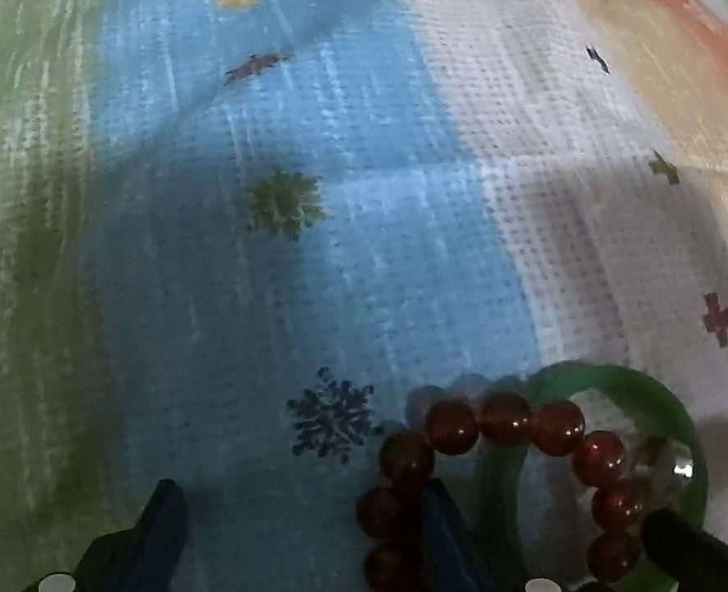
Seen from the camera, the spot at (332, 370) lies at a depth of 121 millimeters.
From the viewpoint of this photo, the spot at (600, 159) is 162 millimeters away.
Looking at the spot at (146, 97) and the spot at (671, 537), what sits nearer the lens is the spot at (671, 537).
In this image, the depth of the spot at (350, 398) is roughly 119 millimeters.
